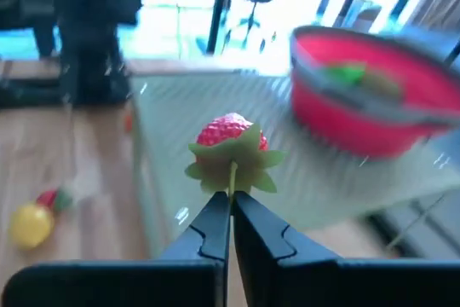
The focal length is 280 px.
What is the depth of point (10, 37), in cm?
65.8
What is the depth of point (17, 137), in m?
0.434
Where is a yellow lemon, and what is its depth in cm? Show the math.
Pixel: (32, 221)
Endpoints: (16, 211), (44, 239)
Span in pixels = √((44 - 16)² + (239 - 211)²) = 40 px
Actual span ≈ 4.5 cm
Depth = focal length × actual span / span in pixels = 280 × 4.5 / 40 = 31.5 cm
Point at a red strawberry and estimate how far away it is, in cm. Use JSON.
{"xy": [227, 127], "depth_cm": 11.3}
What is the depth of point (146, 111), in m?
0.285
